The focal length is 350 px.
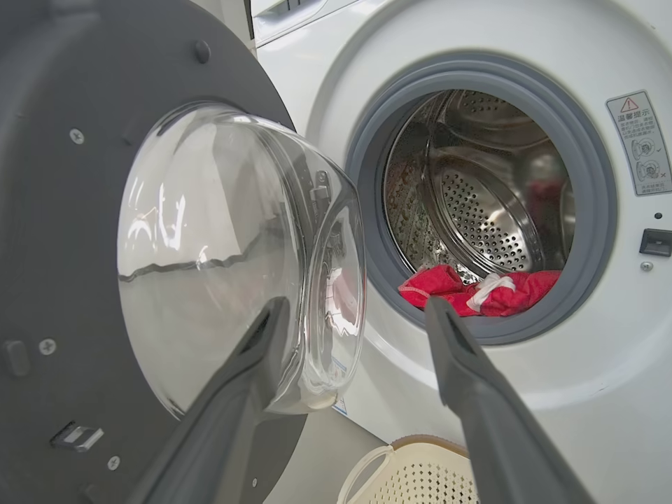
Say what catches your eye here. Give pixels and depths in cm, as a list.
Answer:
- steel drum (487, 209): 74.5 cm

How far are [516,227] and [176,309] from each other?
0.687 meters

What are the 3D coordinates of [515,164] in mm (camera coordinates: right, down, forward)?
(353, -173, 674)

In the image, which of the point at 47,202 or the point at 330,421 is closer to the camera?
the point at 47,202

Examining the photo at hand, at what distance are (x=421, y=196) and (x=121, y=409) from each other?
2.412 ft

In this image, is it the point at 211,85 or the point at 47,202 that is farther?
the point at 211,85

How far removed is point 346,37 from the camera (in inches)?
16.41

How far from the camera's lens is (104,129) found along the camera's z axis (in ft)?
0.646

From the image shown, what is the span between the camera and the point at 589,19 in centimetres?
26.1

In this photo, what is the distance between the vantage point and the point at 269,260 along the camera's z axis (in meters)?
0.273

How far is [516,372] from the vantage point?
0.402 m

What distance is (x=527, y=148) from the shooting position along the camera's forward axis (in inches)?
25.51

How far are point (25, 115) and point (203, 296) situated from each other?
13.1 cm

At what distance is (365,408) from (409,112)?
52.4cm

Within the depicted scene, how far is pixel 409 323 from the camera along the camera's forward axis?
511mm

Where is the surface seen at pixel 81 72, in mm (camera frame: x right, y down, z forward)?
(-135, -95, 187)

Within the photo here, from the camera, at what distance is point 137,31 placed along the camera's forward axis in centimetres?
22.1

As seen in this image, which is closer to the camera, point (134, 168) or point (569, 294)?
point (134, 168)
